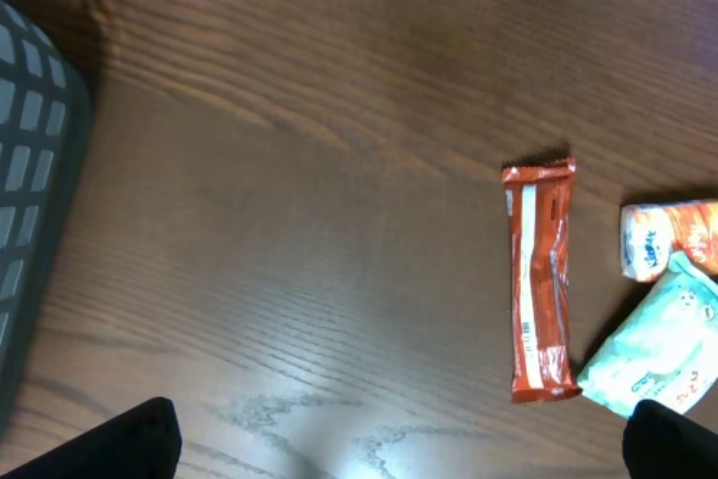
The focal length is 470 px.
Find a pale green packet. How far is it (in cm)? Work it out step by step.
Pixel: (658, 361)
Endpoints: (627, 318), (708, 387)
Size in pixels = √((708 − 627)² + (387 − 318)²) = 106 px
Actual size ≈ 7.0 cm
Distance = focal length × actual size ÷ size in pixels = 470 × 7.0 ÷ 106 = 31.0 cm
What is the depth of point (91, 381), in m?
0.358
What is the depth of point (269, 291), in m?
0.356
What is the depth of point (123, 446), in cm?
7.7
